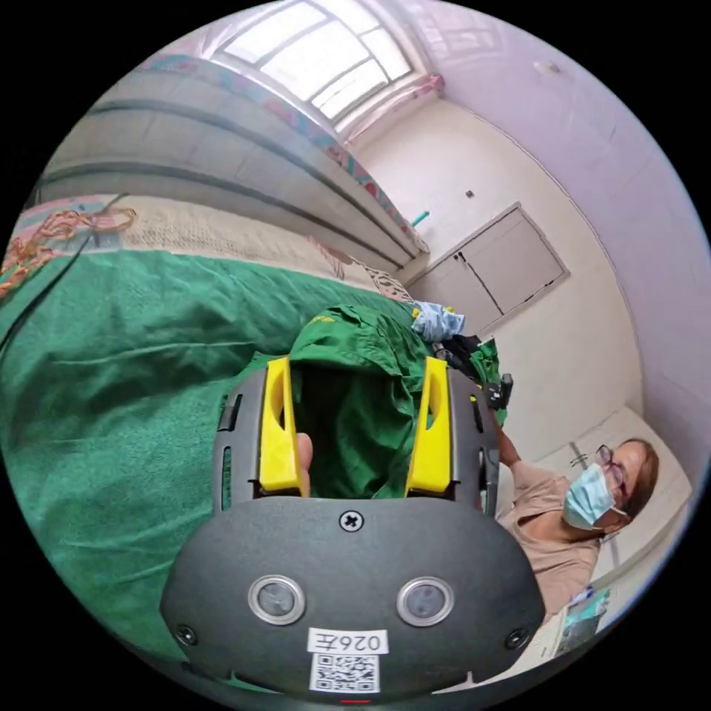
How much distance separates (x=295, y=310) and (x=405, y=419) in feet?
1.050

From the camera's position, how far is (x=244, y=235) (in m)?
0.467

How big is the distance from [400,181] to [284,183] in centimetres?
275.4

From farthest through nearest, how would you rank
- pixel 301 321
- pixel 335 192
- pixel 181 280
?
pixel 335 192, pixel 301 321, pixel 181 280

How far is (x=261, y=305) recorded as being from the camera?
1.206 ft

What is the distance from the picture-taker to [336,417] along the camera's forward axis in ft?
0.921

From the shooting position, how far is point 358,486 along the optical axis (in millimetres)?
245

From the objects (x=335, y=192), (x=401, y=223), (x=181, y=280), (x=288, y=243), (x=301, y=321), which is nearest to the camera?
(x=181, y=280)

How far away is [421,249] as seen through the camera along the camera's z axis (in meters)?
2.707

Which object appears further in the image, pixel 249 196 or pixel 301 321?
pixel 249 196

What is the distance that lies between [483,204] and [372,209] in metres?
2.080

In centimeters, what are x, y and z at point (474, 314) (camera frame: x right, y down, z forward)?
(169.6, -70.8, 273.1)

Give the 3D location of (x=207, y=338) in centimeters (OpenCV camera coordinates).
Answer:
(-22.4, -3.7, 26.1)

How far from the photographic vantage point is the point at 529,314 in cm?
232.0

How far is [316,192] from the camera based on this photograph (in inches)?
42.11

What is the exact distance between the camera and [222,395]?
0.828 ft

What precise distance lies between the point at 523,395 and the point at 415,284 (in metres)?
2.369

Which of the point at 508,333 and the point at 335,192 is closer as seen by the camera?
the point at 335,192

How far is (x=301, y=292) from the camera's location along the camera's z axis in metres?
0.485

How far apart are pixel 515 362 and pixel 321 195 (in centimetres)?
309.3

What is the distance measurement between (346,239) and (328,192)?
0.602 metres

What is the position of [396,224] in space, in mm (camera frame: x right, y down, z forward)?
(400, -1439, 1882)
